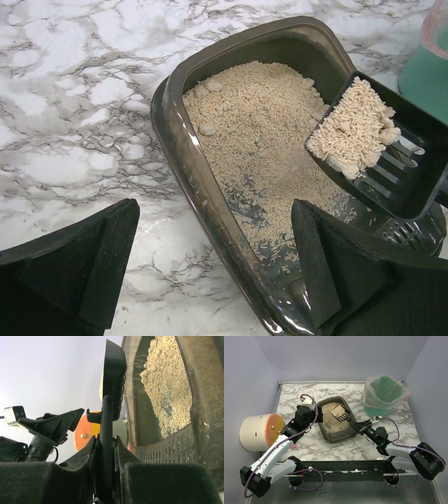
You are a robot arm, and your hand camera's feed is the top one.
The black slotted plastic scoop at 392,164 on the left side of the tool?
No.
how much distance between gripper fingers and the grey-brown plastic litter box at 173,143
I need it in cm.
15.9 cm.
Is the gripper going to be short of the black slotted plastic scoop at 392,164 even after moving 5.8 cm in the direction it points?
Yes.
